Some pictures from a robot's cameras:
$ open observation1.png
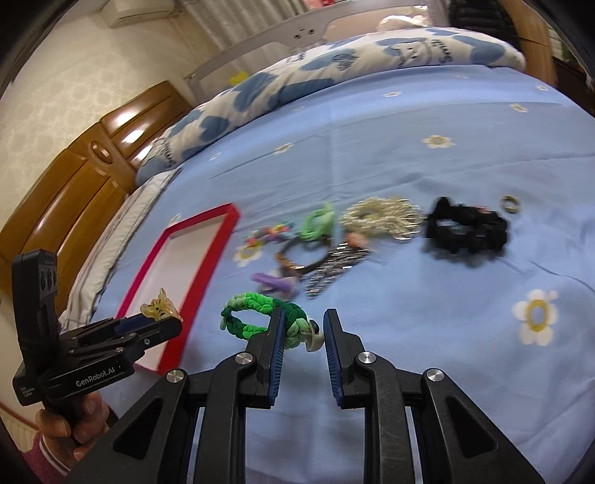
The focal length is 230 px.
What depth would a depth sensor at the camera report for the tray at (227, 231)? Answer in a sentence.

It's about 33.6 cm away.

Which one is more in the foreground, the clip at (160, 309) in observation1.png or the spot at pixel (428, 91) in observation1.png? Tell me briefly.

Should be the clip at (160, 309) in observation1.png.

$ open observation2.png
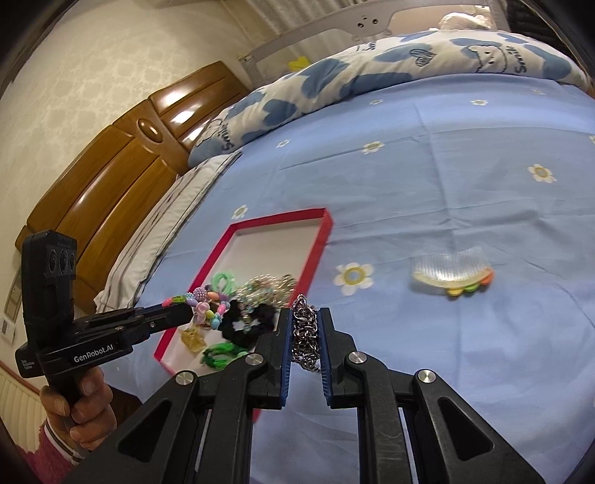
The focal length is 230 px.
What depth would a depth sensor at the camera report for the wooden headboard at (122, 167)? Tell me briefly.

77.4 cm, roughly.

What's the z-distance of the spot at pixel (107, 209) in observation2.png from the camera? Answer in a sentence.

The spot at pixel (107, 209) in observation2.png sits about 72.7 cm away.

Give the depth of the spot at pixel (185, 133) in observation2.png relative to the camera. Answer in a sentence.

I'd say 104.1 cm.

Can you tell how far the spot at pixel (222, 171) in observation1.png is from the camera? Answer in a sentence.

The depth is 52.9 cm.

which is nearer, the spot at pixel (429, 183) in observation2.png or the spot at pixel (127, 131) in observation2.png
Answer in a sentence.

The spot at pixel (429, 183) in observation2.png is closer.

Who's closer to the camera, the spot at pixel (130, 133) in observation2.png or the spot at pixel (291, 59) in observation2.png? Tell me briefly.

The spot at pixel (130, 133) in observation2.png, I think.

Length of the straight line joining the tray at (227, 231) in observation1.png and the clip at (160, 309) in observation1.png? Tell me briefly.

Approximately 18.3 cm.

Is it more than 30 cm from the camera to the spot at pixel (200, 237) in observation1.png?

yes

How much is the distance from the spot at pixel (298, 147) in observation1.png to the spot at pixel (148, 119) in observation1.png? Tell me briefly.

approx 135.3 cm

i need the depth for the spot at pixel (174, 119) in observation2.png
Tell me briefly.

97.7 cm, roughly.

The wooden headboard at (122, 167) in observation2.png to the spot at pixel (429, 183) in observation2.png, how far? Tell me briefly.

Looks like 118.3 cm.

